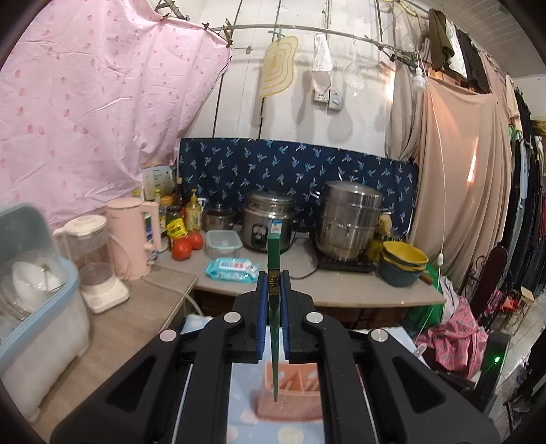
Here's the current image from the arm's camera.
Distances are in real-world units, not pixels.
> What's the as-the-crow-flies distance from the spot at pixel (96, 221) to the spot at pixel (99, 251)? Use a full sentence.
The vector from the spot at pixel (96, 221) to the spot at pixel (99, 251) has a length of 8.0 cm.
> In this picture, how far from the camera is the spot at pixel (325, 303)? Use a full sentence.
From the viewpoint of this photo, the spot at pixel (325, 303) is 66.6 cm away.
> Identify whichever of the spot at pixel (436, 272) and the spot at pixel (96, 221) lies farther from the camera. Use a full sentence.
Between the spot at pixel (436, 272) and the spot at pixel (96, 221), the object deeper in the scene is the spot at pixel (436, 272).
> Of the two, the spot at pixel (139, 225) and the spot at pixel (99, 251), which is closest to the camera? Use a full sentence.
Between the spot at pixel (139, 225) and the spot at pixel (99, 251), the one more in the foreground is the spot at pixel (99, 251).
> How long would a straight line from the spot at pixel (125, 250) to the spot at pixel (139, 225) be? Use a full sentence.
The estimated distance from the spot at pixel (139, 225) to the spot at pixel (125, 250) is 9.1 cm.
> how far apart the spot at pixel (325, 303) and the spot at pixel (436, 272)
Use a full sentence.
The vector from the spot at pixel (325, 303) to the spot at pixel (436, 272) has a length of 92.3 cm.
> The spot at pixel (258, 137) and the spot at pixel (125, 250): which is further from the camera? Use a full sentence.
Out of the spot at pixel (258, 137) and the spot at pixel (125, 250), the one further from the camera is the spot at pixel (258, 137).
